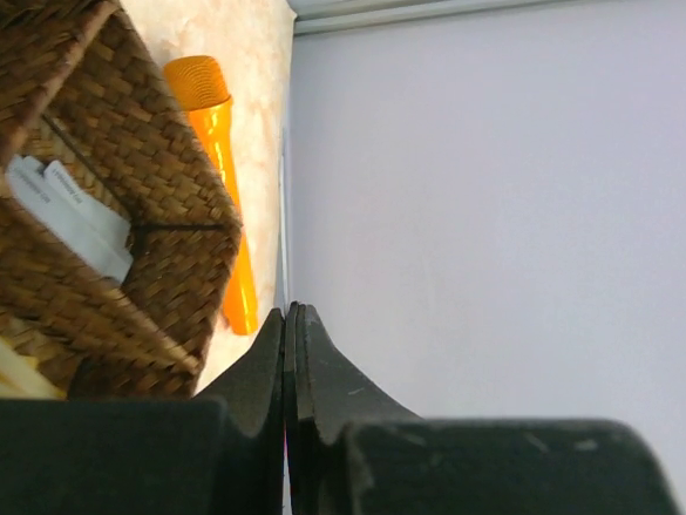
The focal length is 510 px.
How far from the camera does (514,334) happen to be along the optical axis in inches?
21.86

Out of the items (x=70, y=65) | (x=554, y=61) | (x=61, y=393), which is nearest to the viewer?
(x=70, y=65)

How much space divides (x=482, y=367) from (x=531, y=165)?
22.5 cm

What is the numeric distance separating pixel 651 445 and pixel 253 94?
51.3 cm

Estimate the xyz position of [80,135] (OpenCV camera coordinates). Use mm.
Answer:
(-142, -66, 259)

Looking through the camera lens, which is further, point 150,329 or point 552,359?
point 552,359

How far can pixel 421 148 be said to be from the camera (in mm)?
607

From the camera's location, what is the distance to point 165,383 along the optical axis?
10.17 inches

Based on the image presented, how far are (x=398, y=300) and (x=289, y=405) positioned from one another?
20.10 inches

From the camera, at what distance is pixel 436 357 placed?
0.571 metres

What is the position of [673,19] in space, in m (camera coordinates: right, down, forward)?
(0.342, -0.248, 0.555)

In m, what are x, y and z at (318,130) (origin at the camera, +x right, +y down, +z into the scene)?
(-0.033, -0.162, 0.644)

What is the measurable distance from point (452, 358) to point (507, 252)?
129 mm

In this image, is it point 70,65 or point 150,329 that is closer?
point 70,65

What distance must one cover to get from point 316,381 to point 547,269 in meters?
0.510

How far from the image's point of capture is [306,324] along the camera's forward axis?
13.4 centimetres

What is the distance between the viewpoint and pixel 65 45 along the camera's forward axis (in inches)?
6.65

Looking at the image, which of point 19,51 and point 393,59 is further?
point 393,59

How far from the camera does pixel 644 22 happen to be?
0.561 m

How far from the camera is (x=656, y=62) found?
553 mm

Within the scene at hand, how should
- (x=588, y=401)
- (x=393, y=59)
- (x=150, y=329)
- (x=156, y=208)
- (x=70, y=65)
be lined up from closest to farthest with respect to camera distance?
(x=70, y=65) < (x=150, y=329) < (x=156, y=208) < (x=588, y=401) < (x=393, y=59)

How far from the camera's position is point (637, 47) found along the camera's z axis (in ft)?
1.836

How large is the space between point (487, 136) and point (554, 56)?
0.112 metres
